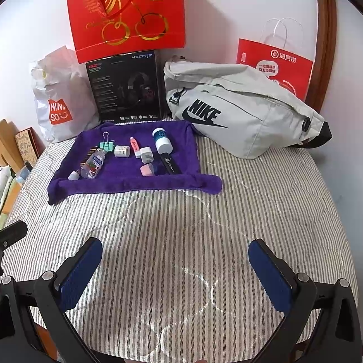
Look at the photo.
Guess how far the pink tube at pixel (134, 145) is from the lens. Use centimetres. 41.9 centimetres.
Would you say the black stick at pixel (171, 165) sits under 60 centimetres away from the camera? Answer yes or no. Yes.
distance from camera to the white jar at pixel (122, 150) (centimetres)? 38.9 centimetres.
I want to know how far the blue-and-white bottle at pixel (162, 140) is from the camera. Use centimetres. 38.9 centimetres.
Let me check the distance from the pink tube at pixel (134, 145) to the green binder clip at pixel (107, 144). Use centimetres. 8.1 centimetres.
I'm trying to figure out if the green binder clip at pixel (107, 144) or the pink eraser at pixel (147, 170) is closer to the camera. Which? The pink eraser.
